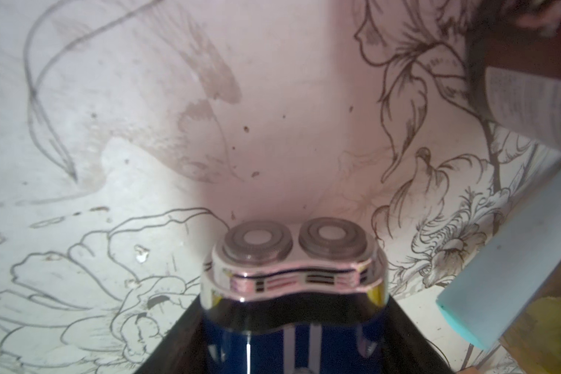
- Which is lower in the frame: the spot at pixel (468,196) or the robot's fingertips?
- the robot's fingertips
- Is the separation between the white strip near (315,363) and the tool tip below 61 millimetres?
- yes
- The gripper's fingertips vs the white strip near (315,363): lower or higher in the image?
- higher
